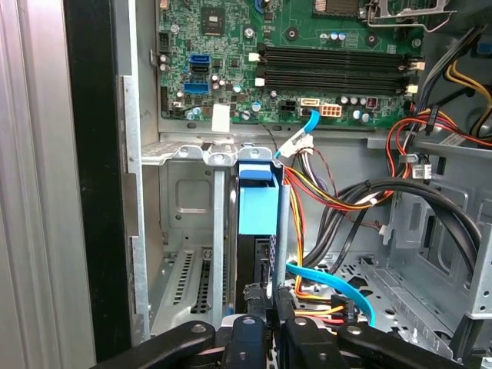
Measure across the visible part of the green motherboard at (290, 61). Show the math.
Physical size ≈ 23.1 cm
Opposite edges: (159, 57), (409, 65)
Size in the image = sqrt((409 - 159)^2 + (65 - 57)^2) = 250 px
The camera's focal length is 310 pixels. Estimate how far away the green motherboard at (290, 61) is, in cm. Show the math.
Depth = focal length * physical size / size in the image = 310 * 23.1 / 250 = 28.6 cm
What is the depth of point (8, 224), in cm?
31.9
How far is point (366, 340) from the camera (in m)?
0.100
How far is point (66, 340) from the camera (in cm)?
35.6
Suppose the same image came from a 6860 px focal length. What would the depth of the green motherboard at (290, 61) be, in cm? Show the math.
Depth = focal length * physical size / size in the image = 6860 * 23.1 / 250 = 633.9 cm
